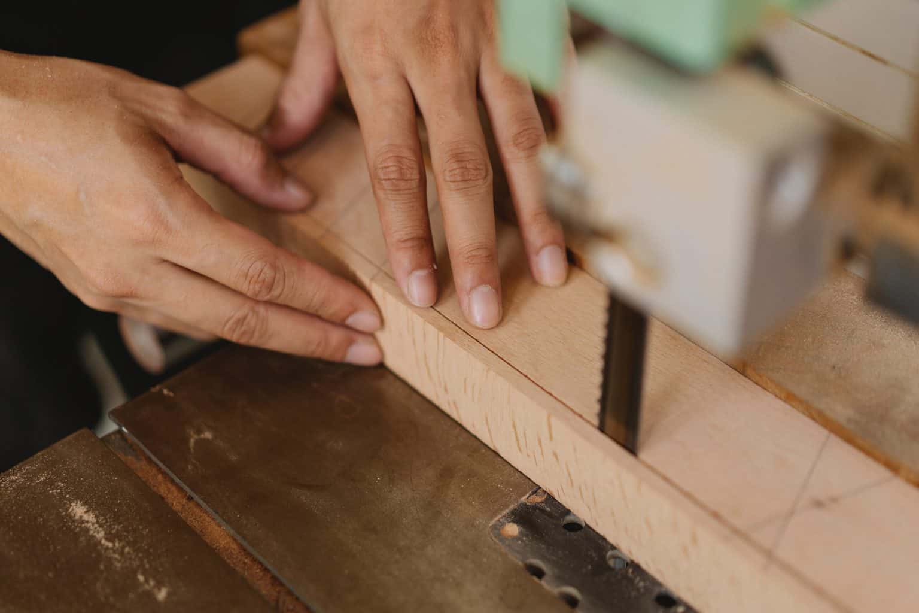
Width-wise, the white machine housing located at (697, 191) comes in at 84 mm.
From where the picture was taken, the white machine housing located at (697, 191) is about 415 mm away.
